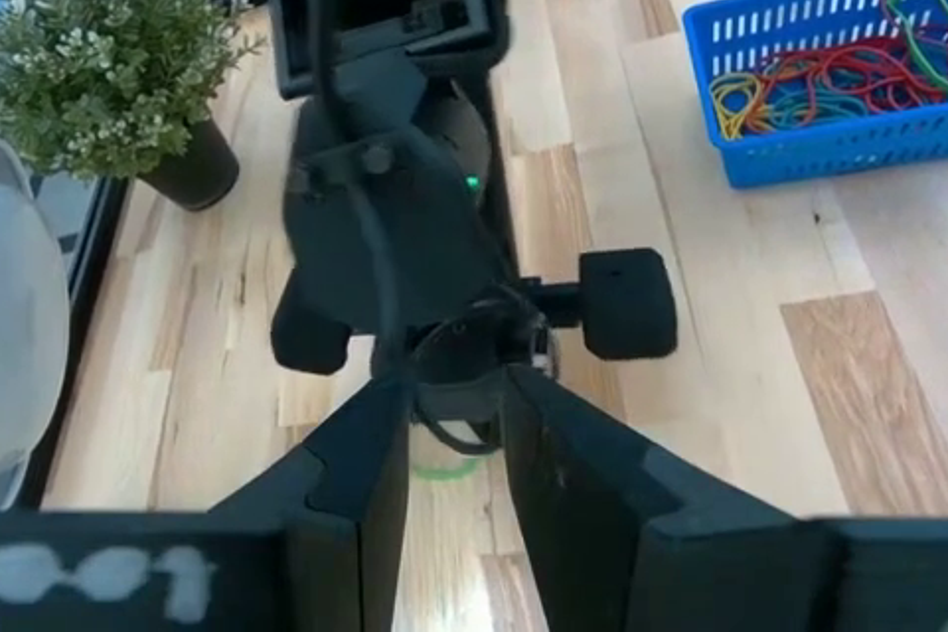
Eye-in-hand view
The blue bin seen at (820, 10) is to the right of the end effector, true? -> yep
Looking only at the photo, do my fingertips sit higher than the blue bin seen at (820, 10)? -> nope
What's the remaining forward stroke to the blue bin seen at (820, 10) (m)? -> 0.317
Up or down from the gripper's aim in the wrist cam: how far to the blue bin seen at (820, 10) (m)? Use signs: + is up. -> 0.079
